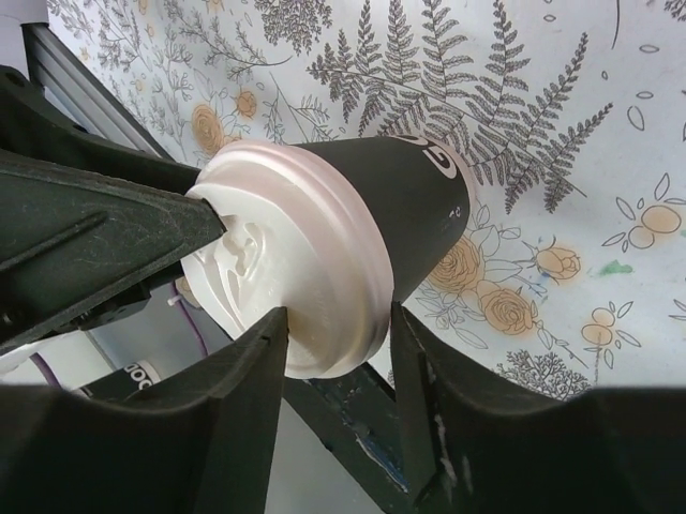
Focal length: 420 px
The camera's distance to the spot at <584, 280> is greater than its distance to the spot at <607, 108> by 2.9 centimetres.
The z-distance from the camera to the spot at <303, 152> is 14.0 centimetres.
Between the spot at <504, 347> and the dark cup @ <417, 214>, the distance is 11.1 centimetres.
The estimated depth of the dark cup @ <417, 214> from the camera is 16.7 centimetres.
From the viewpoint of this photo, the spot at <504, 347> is 23.3 centimetres away.
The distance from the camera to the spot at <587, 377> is 20.8 centimetres.
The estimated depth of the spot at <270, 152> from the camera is 13.8 centimetres.
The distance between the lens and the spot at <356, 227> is 13.1 centimetres.
